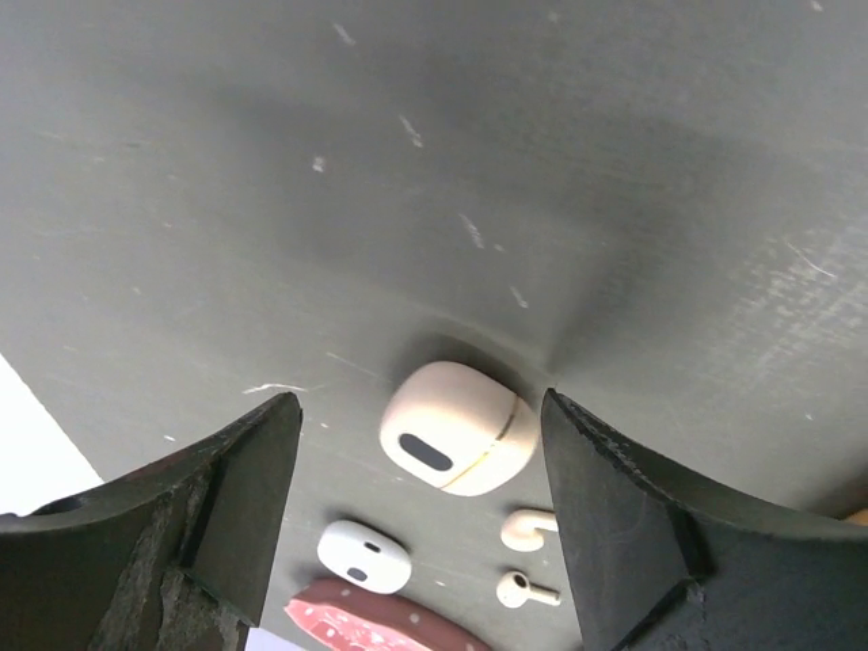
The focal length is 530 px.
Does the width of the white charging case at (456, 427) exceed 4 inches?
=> nope
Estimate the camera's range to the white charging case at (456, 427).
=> That's 6.0 inches.
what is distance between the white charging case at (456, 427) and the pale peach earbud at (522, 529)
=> Best guess: 3.4 inches.
